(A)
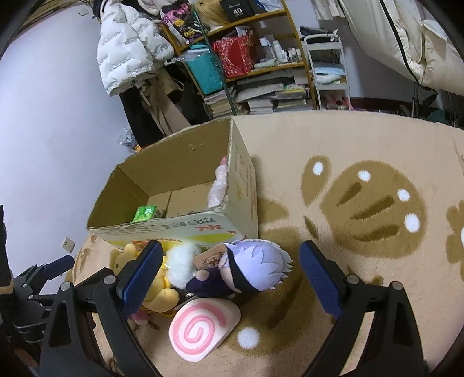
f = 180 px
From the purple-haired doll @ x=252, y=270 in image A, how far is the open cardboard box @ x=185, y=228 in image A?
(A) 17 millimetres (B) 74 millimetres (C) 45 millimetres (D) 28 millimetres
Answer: B
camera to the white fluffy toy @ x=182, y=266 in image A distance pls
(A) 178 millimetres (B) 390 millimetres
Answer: A
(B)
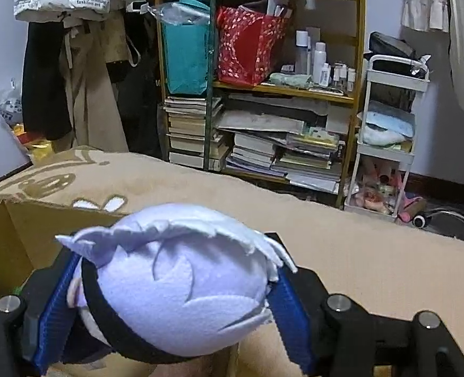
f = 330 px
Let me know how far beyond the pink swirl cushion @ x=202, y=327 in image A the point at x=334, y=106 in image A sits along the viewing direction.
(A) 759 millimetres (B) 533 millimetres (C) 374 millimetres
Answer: A
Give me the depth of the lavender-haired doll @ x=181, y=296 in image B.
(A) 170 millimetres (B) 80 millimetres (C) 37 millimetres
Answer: B
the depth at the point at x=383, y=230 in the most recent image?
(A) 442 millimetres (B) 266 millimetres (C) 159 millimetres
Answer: A
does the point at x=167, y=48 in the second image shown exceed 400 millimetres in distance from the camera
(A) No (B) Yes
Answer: B
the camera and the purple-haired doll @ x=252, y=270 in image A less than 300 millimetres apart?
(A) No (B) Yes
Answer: B
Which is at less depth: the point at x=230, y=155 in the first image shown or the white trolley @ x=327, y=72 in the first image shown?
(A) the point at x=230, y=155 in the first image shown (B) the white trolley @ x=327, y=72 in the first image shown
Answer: A
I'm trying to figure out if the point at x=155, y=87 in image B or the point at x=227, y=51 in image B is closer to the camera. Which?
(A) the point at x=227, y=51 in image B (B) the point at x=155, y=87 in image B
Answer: A
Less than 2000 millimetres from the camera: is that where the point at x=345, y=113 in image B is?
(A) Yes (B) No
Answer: A
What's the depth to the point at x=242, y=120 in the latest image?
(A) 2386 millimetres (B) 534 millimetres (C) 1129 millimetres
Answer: C
